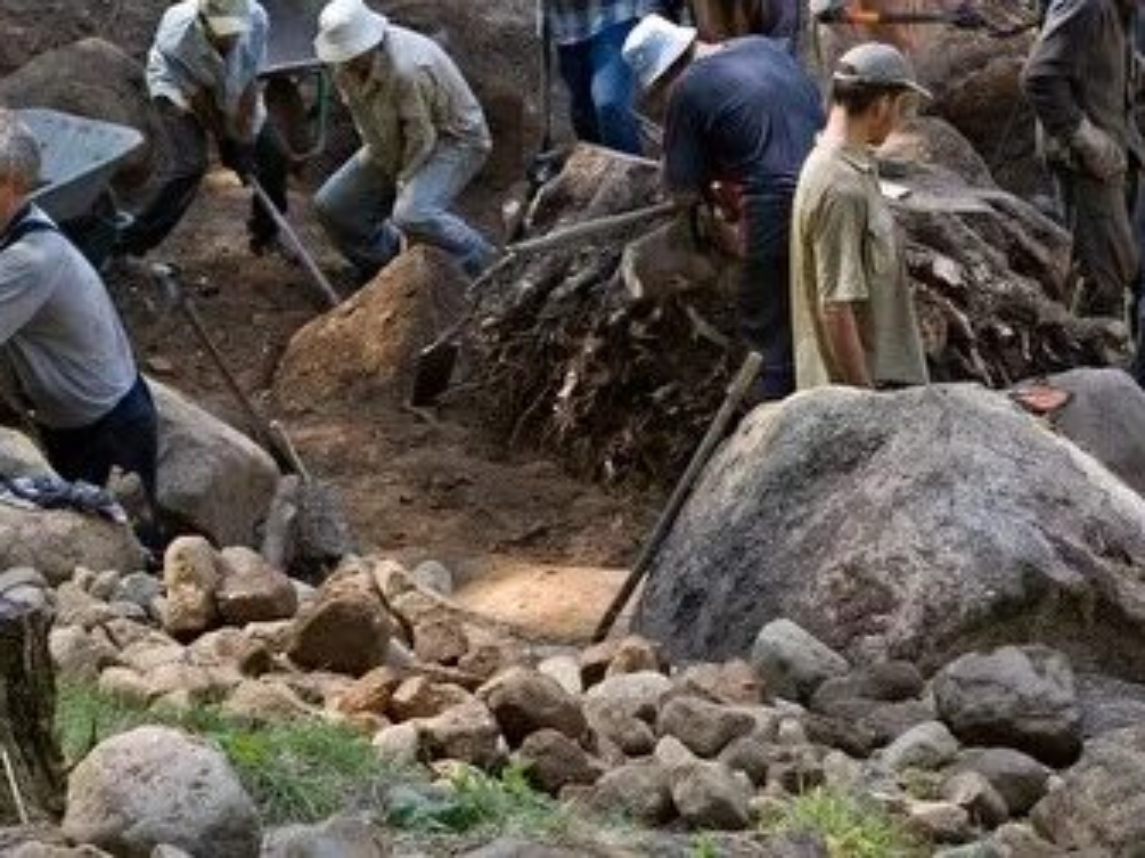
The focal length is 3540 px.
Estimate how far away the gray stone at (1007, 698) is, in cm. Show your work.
Edges: (932, 702), (1083, 702)
Physical span ≈ 29.9 cm
Span in the image = 1083 - 932 = 151 px
Distance from the camera = focal length * physical span / span in the image = 3540 * 29.9 / 151 = 701.0 cm
